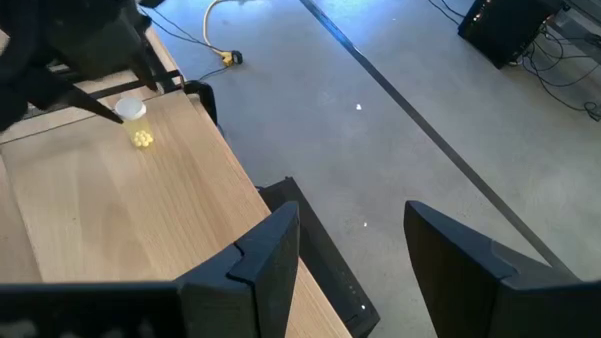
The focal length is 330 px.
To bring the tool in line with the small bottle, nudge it left.
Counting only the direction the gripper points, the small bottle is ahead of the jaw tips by two hundred thirty millimetres.
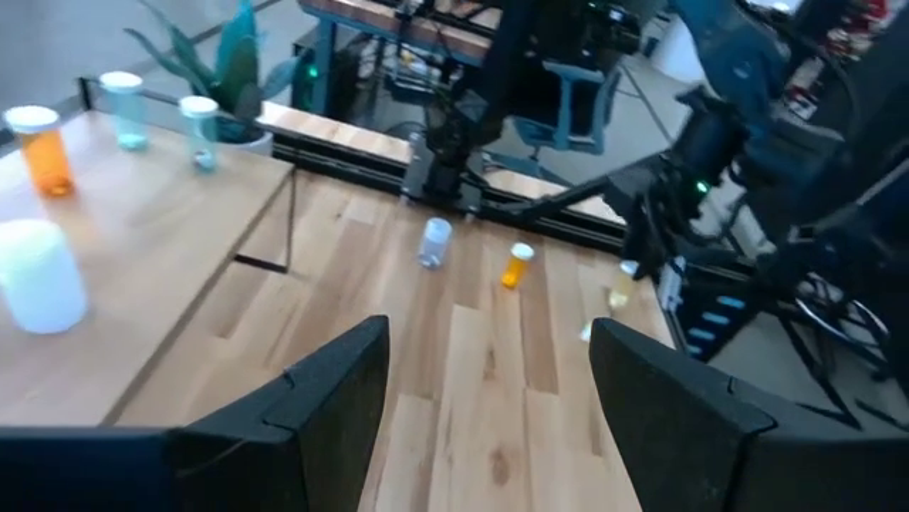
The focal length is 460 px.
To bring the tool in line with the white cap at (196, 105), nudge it left.
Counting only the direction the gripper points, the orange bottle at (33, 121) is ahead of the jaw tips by two hundred thirty millimetres.
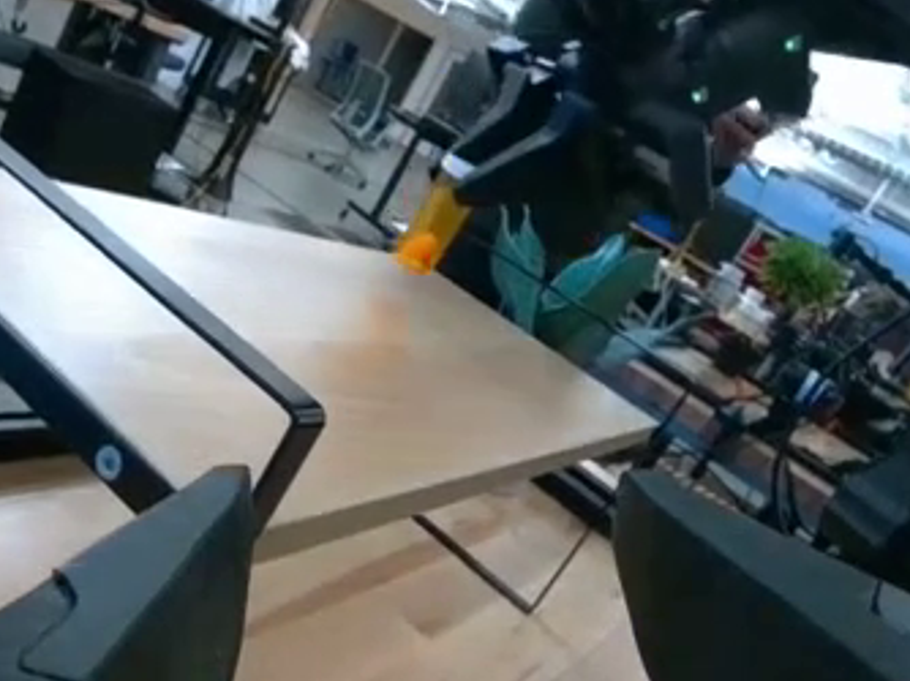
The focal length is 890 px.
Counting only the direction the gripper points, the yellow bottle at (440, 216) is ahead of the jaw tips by three hundred eighty-four millimetres.
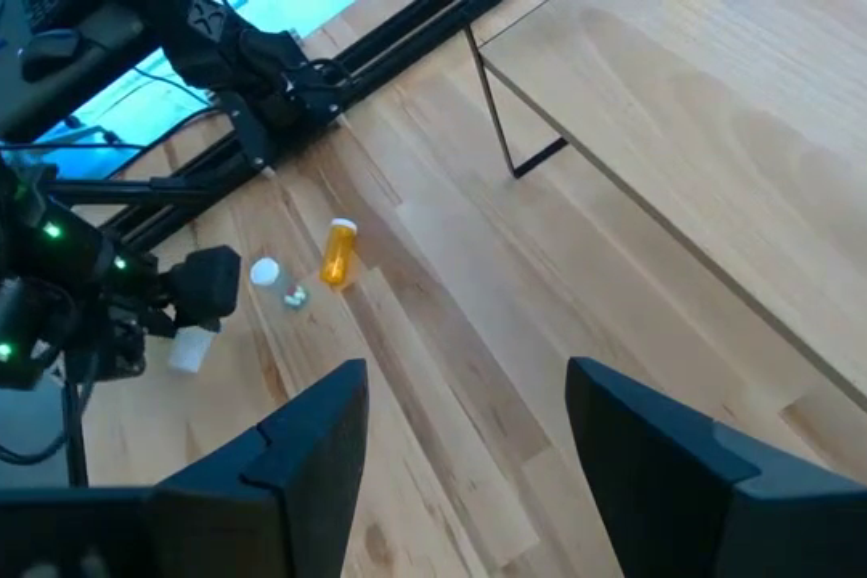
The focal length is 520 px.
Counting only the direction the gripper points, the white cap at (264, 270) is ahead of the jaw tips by three hundred forty-nine millimetres.
